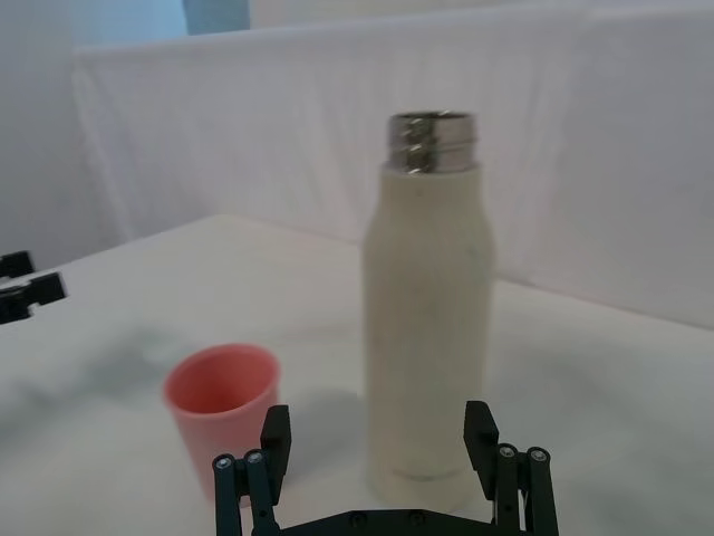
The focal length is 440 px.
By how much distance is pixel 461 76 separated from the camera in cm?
46.4

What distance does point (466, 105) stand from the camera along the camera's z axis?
0.473 metres

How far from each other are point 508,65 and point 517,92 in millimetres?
27

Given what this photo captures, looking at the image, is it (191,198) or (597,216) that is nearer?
(597,216)

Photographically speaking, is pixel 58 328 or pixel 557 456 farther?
pixel 58 328

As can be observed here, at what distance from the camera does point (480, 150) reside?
0.484 metres

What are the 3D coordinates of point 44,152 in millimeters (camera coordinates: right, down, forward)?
(-678, -264, 935)

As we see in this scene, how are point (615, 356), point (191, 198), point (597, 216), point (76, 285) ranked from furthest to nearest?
point (191, 198) → point (76, 285) → point (597, 216) → point (615, 356)

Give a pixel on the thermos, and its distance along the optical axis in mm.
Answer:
[427, 325], 211 mm

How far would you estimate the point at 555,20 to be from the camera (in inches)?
15.59

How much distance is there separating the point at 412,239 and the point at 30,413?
1.214 feet

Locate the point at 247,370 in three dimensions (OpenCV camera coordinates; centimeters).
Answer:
(-7.5, 6.3, 29.2)

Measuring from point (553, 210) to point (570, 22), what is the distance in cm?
17.6

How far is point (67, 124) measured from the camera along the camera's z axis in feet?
3.128

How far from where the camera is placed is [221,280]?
1.941 ft

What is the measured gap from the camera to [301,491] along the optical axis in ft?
0.921

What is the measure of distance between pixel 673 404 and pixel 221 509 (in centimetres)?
34.5

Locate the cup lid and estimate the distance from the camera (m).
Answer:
(433, 144), 0.184 m

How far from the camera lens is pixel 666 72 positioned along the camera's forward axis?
1.197 feet
